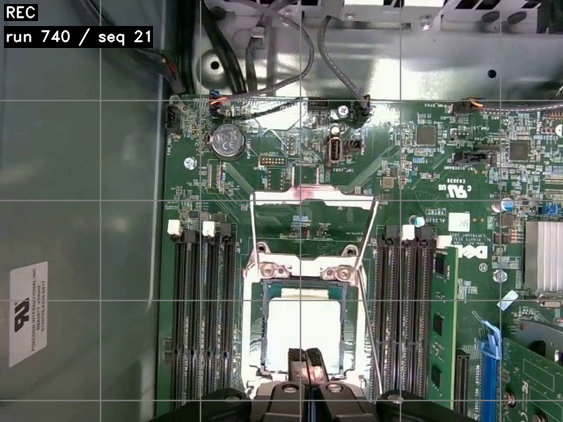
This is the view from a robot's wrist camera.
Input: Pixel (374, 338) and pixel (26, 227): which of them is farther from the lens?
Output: pixel (374, 338)
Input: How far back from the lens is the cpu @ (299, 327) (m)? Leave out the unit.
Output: 0.207
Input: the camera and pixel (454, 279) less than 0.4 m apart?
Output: yes
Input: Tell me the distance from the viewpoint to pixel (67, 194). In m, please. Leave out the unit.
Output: 0.128
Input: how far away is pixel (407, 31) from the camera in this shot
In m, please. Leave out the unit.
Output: 0.230
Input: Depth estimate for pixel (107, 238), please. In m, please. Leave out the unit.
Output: 0.159
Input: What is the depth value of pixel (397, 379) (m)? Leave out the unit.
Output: 0.211
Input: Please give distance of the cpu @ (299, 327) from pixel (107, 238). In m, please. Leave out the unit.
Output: 0.117
